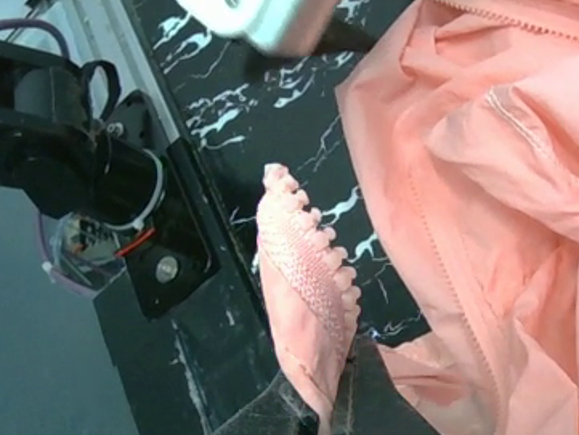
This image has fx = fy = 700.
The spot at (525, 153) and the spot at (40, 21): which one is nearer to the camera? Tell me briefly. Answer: The spot at (525, 153) is nearer the lens.
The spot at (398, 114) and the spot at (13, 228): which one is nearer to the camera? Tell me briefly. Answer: The spot at (398, 114) is nearer the lens.
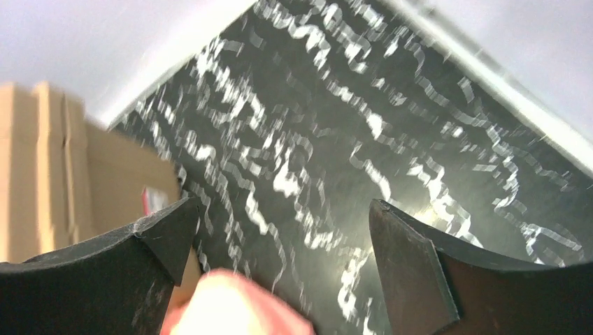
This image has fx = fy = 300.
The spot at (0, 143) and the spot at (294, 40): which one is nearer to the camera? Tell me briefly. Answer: The spot at (0, 143) is nearer the lens.
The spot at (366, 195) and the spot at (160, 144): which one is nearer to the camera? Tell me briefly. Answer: The spot at (366, 195) is nearer the lens.
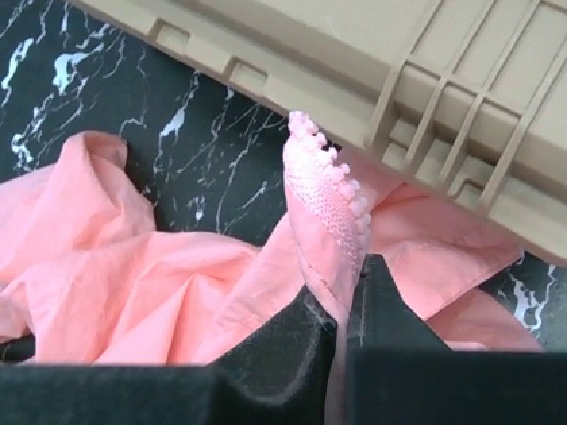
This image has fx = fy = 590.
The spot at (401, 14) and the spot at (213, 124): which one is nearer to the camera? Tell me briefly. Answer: The spot at (401, 14) is nearer the lens.
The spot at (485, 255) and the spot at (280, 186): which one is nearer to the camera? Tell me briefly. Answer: The spot at (485, 255) is nearer the lens.
